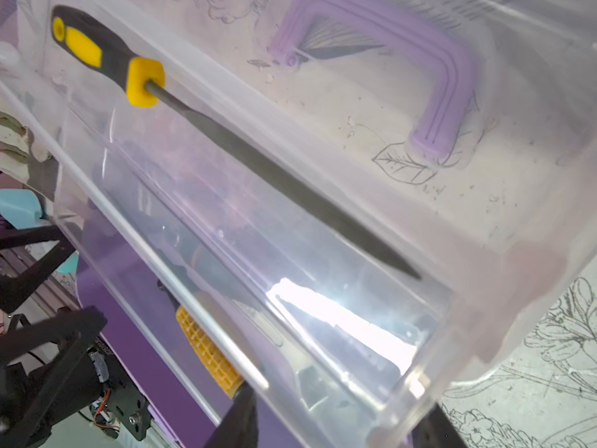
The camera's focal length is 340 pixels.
**Could you estimate how far the surface at (x=564, y=155) is from the camera? [centimetres] Roughly is fine. Reply in plain English.**
Along the camera's viewing axis, the surface at (x=564, y=155) is 15 centimetres out.

**From where the camera sits, does the surface at (x=88, y=330) lie nearer than the surface at (x=548, y=149)? Reply YES or NO.**
NO

**How far is the surface at (x=451, y=90) from where the picture was taken? [centimetres] Roughly is fine. Reply in plain English.**
The surface at (x=451, y=90) is at a depth of 17 centimetres.

**Find the distance between the surface at (x=292, y=62) and the camera. [centimetres] Roughly is fine. Reply in plain English.**
From where the picture was taken, the surface at (x=292, y=62) is about 23 centimetres away.

**In this picture, how far from the camera is the surface at (x=275, y=3)? [centimetres] Roughly is fine. Reply in plain English.**
Measured from the camera, the surface at (x=275, y=3) is 23 centimetres away.

